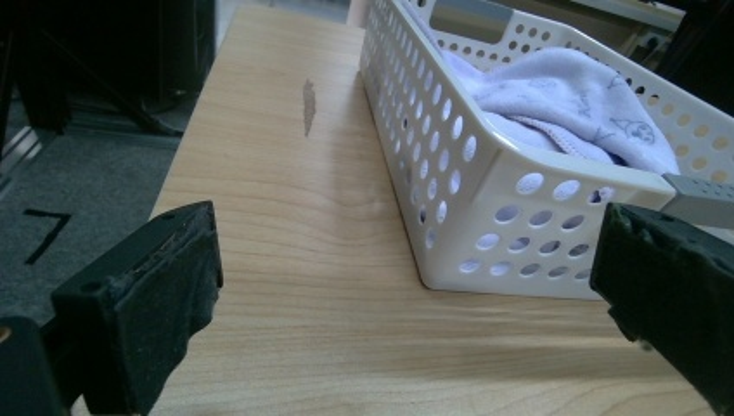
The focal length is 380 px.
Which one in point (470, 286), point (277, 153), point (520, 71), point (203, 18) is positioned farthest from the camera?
point (203, 18)

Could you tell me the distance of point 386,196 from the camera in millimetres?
219

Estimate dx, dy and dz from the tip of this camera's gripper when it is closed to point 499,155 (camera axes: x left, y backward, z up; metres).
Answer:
(-0.033, -0.011, 0.019)

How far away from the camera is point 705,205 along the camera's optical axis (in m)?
0.134

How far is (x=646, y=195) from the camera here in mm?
130

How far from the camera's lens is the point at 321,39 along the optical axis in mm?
404

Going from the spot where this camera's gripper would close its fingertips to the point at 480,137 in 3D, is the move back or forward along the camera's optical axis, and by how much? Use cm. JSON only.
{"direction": "forward", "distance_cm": 2.0}

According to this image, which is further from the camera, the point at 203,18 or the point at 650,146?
the point at 203,18

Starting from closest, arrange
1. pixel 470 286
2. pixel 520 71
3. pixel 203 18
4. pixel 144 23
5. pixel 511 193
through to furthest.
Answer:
pixel 511 193, pixel 470 286, pixel 520 71, pixel 144 23, pixel 203 18

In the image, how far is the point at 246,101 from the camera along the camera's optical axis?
0.261 metres

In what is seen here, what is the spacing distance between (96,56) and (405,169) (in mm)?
1365

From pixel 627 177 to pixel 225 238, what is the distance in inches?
6.26

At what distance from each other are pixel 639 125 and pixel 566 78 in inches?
2.44

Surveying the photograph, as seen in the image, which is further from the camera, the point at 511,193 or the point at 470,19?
the point at 470,19

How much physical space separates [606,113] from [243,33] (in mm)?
319

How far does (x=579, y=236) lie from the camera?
0.152 metres

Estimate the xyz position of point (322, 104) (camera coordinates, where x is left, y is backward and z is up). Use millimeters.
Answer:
(34, -287, 79)

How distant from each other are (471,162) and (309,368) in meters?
0.093

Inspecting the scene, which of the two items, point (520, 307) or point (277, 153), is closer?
point (520, 307)

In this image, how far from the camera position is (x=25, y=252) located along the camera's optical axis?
811mm

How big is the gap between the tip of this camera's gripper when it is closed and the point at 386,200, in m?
0.106

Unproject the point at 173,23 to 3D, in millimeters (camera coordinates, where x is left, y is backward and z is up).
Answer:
(630, -1216, 603)

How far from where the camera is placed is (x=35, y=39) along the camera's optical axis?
974mm

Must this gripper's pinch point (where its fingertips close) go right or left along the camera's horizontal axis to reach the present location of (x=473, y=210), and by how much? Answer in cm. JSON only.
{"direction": "right", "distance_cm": 2.9}

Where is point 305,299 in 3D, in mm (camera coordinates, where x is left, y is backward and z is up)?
(25, -152, -37)

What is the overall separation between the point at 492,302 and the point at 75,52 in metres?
1.357

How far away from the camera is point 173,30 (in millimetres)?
1227
